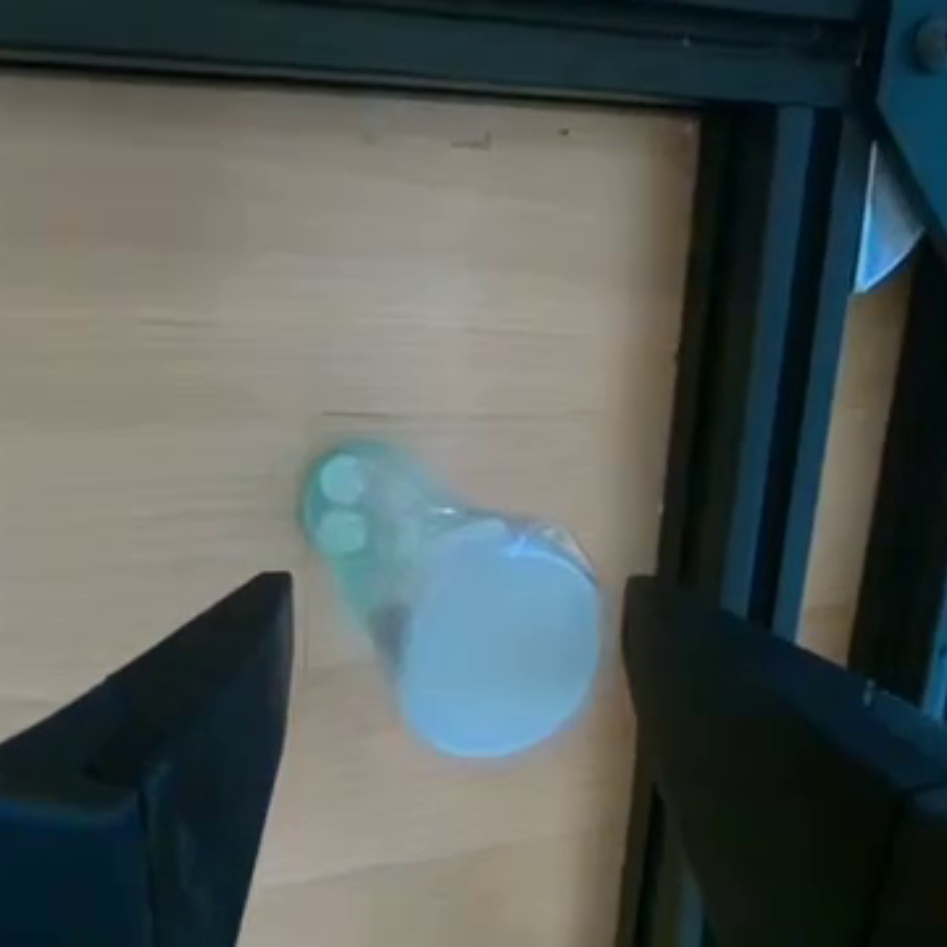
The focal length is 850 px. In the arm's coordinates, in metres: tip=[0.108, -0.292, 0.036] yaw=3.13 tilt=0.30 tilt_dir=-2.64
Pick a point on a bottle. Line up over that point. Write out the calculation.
Bottle: at (469, 590)
Going straight down, the gripper lands at: (463, 613)
Offset right in the image ≈ -0.005 m
Offset up in the image ≈ 0.010 m
Image right, in the arm's axes = (cos(yaw), sin(yaw)) = (cos(3.13), sin(3.13)) = (-1.000, 0.012)
Image up, in the arm's axes = (-sin(yaw), cos(yaw)) = (-0.012, -1.000)
Move = offset right · image right + offset up · image up = -0.005 · (-1.000, 0.012) + 0.010 · (-0.012, -1.000) = (0.005, -0.010) m
New position = tip + move = (0.108, -0.292) + (0.005, -0.010) = (0.113, -0.302) m
Length of the move = √(0.005² + (-0.010)²) = 0.011 m
Lined up before moving (within 0.02 m)? 0.011 < 0.02, so yes
